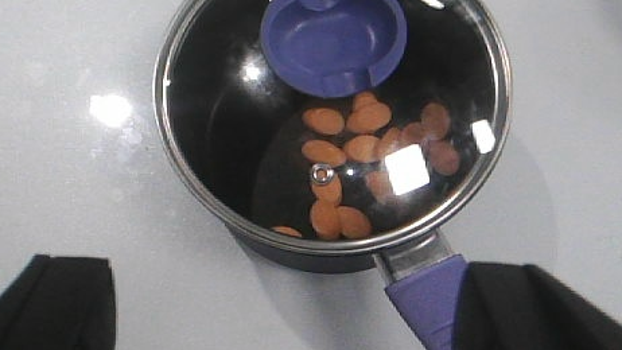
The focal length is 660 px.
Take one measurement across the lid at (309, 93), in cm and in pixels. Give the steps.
Physical span ≈ 16.9 cm
Edges: (155, 93), (508, 93)
Apparent span = 508 - 155 = 353 px
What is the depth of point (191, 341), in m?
0.371
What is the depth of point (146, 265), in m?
0.386
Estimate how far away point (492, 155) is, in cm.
30.1
